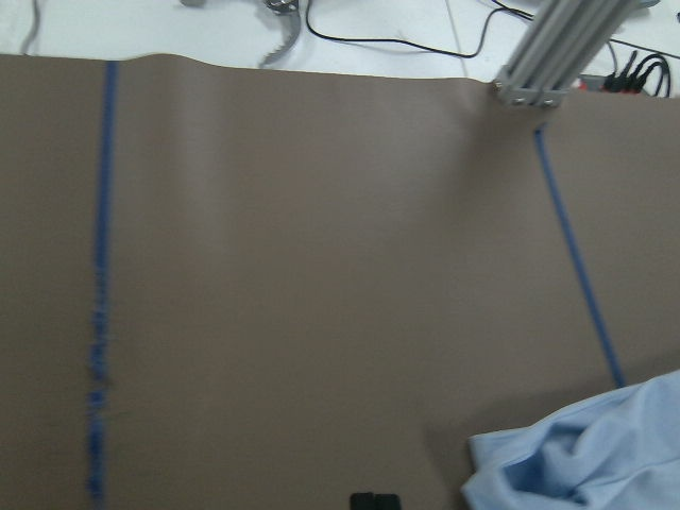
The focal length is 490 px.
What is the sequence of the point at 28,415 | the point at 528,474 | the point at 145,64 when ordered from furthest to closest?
the point at 145,64 > the point at 528,474 > the point at 28,415

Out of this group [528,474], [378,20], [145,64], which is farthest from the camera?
[378,20]

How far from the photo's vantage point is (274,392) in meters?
0.354

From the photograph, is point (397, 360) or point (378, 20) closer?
point (397, 360)

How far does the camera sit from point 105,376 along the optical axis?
1.108 ft

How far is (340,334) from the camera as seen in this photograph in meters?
0.379

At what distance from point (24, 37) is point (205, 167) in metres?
0.332

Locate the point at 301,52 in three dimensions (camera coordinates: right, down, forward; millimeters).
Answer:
(-50, -259, 624)

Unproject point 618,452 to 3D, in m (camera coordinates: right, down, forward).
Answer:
(0.215, 0.150, 0.380)

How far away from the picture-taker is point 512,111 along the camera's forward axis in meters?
0.504

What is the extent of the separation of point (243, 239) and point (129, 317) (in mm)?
103

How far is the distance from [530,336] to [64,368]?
1.154ft

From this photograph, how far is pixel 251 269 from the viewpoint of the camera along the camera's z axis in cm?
38.7

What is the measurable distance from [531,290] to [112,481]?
13.72 inches

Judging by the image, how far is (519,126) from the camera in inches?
19.60

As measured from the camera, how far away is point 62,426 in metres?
0.322

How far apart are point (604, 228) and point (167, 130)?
0.407 meters

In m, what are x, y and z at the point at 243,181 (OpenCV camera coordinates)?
(-0.082, -0.065, 0.417)

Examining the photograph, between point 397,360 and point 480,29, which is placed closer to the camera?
point 397,360

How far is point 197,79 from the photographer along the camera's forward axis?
1.474ft

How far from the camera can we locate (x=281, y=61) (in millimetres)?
610

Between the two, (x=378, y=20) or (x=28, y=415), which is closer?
(x=28, y=415)

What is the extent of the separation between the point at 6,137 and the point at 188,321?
214 millimetres
